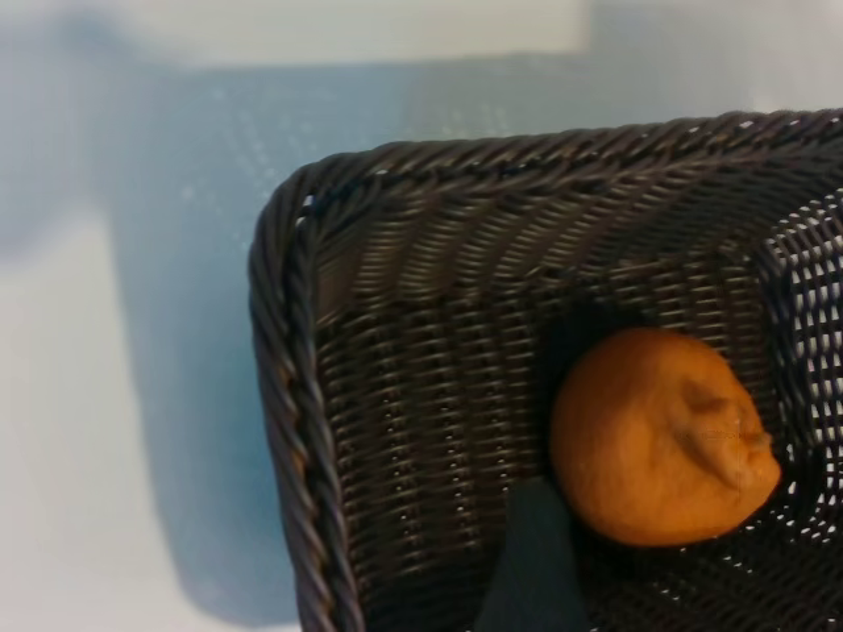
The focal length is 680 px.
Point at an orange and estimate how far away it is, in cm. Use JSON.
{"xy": [663, 460], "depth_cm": 20.4}
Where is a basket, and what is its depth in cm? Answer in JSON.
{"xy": [416, 269], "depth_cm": 20.3}
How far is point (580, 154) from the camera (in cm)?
17.0
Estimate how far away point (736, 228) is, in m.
0.245
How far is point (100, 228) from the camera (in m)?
0.189
